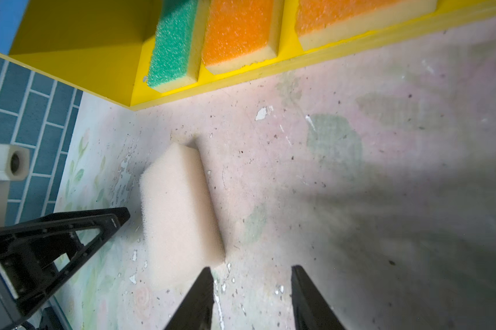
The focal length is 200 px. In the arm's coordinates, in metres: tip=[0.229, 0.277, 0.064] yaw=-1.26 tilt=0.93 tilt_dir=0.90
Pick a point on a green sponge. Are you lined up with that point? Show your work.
Green sponge: at (183, 17)
Going straight down, the gripper lands at: (292, 259)
Error right in the picture ~ -0.090 m
Error up in the picture ~ 0.221 m
Picture right, in the arm's axes = (cos(yaw), sin(yaw)) = (cos(-1.26), sin(-1.26)) = (0.306, -0.952)
Picture up, in the arm's axes = (-sin(yaw), cos(yaw)) = (0.952, 0.306)
Move = error right * picture right + error up * picture up = -0.090 * (0.306, -0.952) + 0.221 * (0.952, 0.306) = (0.183, 0.153) m
Goal = tip + move = (0.229, 0.277) + (0.183, 0.153) = (0.412, 0.430) m
Length of the move = sqrt(0.183**2 + 0.153**2) = 0.239 m
Lined up (within 0.02 m)? 0.239 >= 0.02, so no
